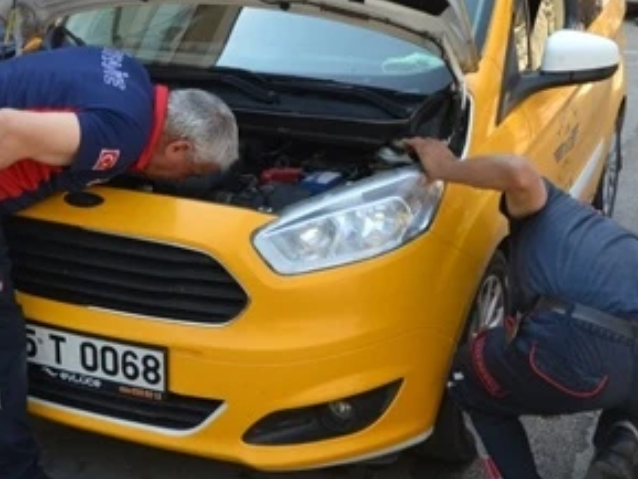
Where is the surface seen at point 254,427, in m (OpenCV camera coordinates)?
(-0.17, 0.51, 3.53)

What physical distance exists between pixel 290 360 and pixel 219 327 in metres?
0.21

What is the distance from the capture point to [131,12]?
15.3ft

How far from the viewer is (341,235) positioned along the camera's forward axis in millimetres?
3557

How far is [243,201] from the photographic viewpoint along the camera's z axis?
3764mm

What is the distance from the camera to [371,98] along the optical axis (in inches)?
164

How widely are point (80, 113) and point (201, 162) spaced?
349 millimetres

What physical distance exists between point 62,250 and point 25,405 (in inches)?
17.4

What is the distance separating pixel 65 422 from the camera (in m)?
3.70

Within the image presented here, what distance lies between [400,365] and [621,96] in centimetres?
352

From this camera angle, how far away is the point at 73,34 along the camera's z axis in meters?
4.62

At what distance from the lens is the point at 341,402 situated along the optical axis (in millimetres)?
3559

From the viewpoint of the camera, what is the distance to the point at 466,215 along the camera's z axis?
382cm

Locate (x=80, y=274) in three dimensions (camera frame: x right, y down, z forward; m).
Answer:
(-0.66, 0.10, 3.58)

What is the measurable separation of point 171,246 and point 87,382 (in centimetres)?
49

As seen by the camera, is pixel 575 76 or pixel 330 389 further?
pixel 575 76

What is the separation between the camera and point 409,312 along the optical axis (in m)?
3.59

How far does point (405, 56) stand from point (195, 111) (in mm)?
1236

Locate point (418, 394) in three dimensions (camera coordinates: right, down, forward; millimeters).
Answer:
(273, 429, 3678)

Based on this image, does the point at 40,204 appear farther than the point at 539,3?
No

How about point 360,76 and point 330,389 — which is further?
point 360,76
